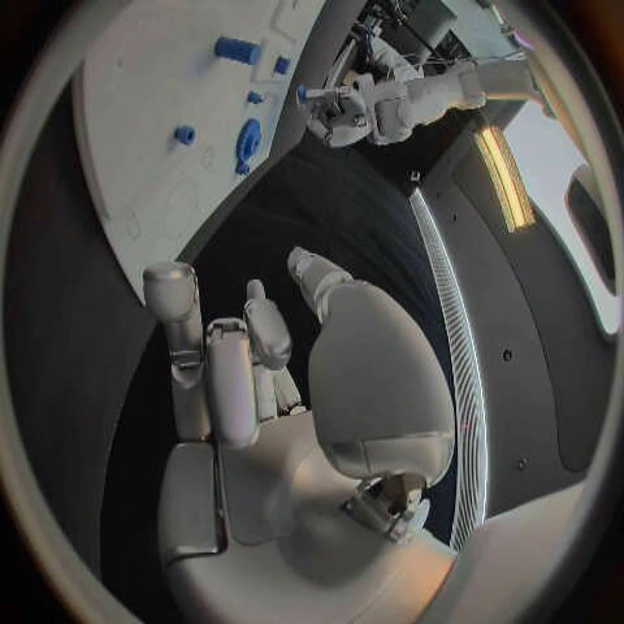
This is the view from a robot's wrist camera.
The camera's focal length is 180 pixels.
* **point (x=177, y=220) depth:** 163 millimetres
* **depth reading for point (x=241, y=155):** 226 millimetres
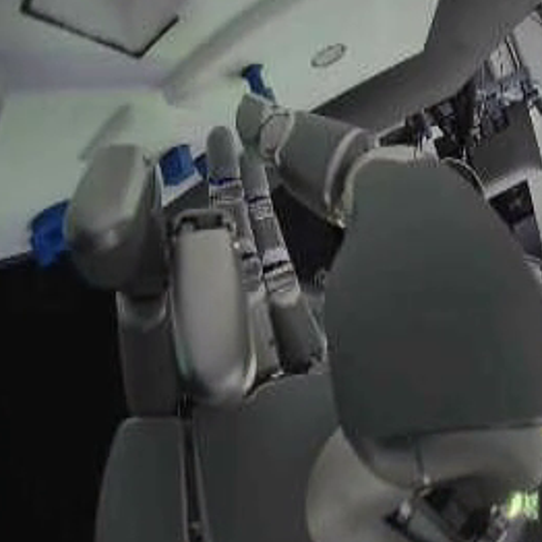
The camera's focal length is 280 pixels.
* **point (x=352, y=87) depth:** 226 millimetres
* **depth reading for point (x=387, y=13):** 123 millimetres
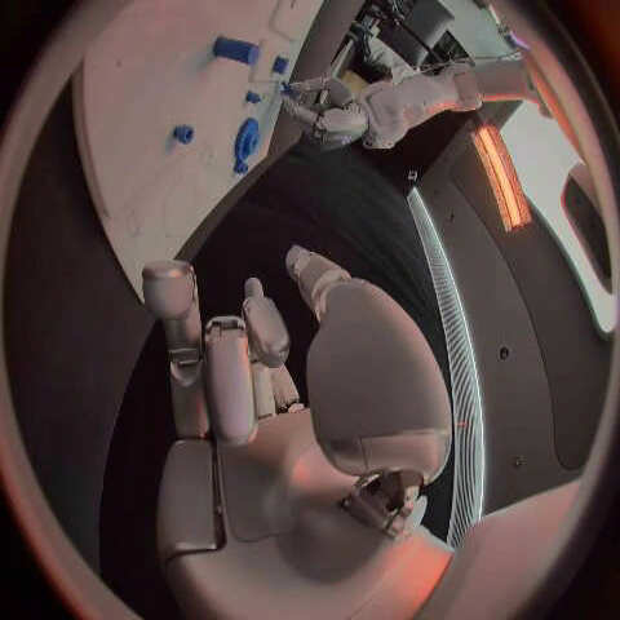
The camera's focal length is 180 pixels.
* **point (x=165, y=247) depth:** 165 millimetres
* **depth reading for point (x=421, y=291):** 1571 millimetres
